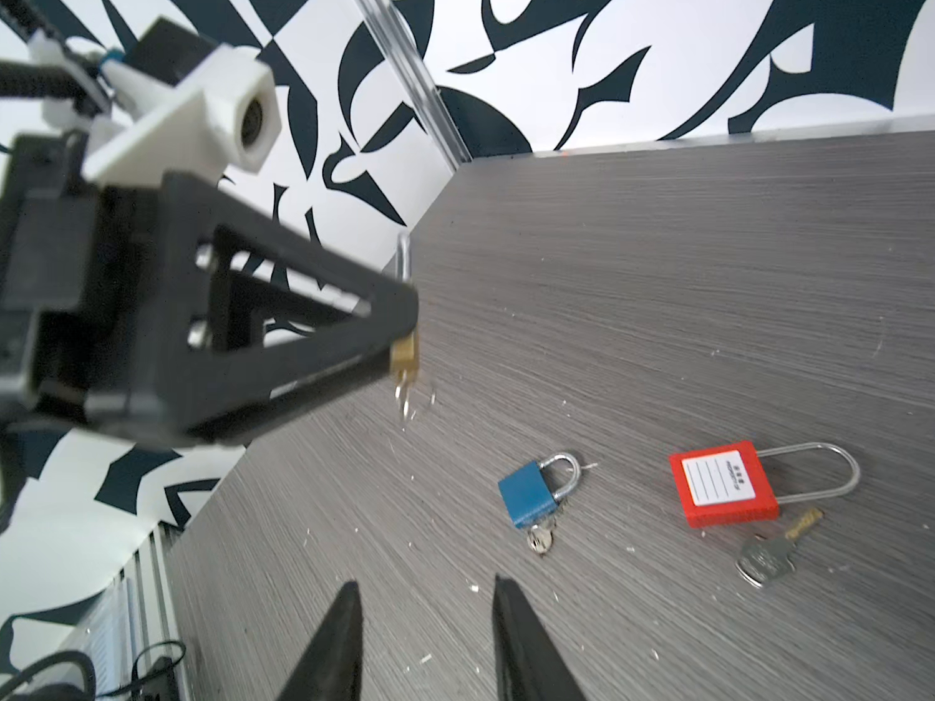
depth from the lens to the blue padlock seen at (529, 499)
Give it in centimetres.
Roughly 31 centimetres.

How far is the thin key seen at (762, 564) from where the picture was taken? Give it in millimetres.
Roughly 231 millimetres.

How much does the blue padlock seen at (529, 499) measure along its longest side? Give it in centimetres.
Roughly 6 centimetres.

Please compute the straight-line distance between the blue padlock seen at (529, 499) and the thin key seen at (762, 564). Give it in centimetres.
Roughly 14 centimetres.

